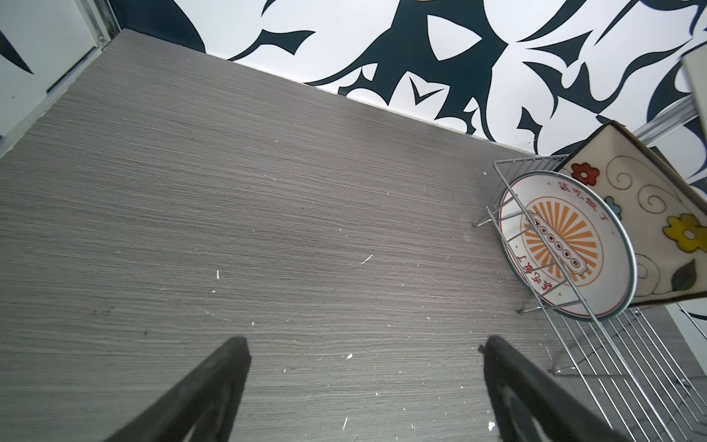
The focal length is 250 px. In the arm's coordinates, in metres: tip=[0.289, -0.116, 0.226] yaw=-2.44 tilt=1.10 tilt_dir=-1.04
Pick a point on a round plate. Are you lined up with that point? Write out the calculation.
Round plate: pixel (566, 249)
Spot straight below the gripper: (296, 380)
Error right in the picture ≈ 0.339 m
Error up in the picture ≈ 0.141 m
Picture right, in the arm's axes = (cos(yaw), sin(yaw)) = (cos(-2.44), sin(-2.44)) = (-0.764, -0.645)
Picture up, in the arm's axes = (-sin(yaw), cos(yaw)) = (0.645, -0.764)
Move = error right × picture right + error up × picture up = 0.339 × (-0.764, -0.645) + 0.141 × (0.645, -0.764) = (-0.168, -0.326) m
Goal = tip + move = (0.289, -0.116) + (-0.168, -0.326) = (0.121, -0.442) m
Length of the move = √((-0.168)² + (-0.326)²) = 0.367 m
Lined up (within 0.02 m)? 0.367 ≥ 0.02, so no
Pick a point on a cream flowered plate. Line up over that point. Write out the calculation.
Cream flowered plate: pixel (647, 214)
Spot straight below the gripper: (296, 380)
Error right in the picture ≈ 0.408 m
Error up in the picture ≈ 0.165 m
Picture right, in the arm's axes = (cos(yaw), sin(yaw)) = (cos(-2.44), sin(-2.44)) = (-0.764, -0.645)
Picture up, in the arm's axes = (-sin(yaw), cos(yaw)) = (0.645, -0.764)
Move = error right × picture right + error up × picture up = 0.408 × (-0.764, -0.645) + 0.165 × (0.645, -0.764) = (-0.205, -0.389) m
Goal = tip + move = (0.289, -0.116) + (-0.205, -0.389) = (0.084, -0.505) m
Length of the move = √((-0.205)² + (-0.389)²) = 0.440 m
Lined up already (within 0.02 m)? 0.440 ≥ 0.02, so no
